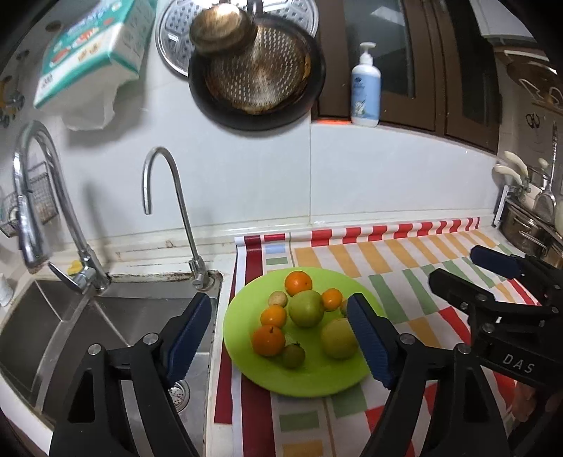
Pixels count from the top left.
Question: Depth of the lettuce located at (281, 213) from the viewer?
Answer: I can't tell, because I don't see any lettuce.

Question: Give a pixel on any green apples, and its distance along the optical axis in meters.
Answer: (305, 309), 0.257 metres

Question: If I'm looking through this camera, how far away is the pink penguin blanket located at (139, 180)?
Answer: I can't tell, because I don't see any pink penguin blanket.

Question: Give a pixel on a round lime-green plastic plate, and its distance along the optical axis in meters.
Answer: (246, 365), 0.213 metres

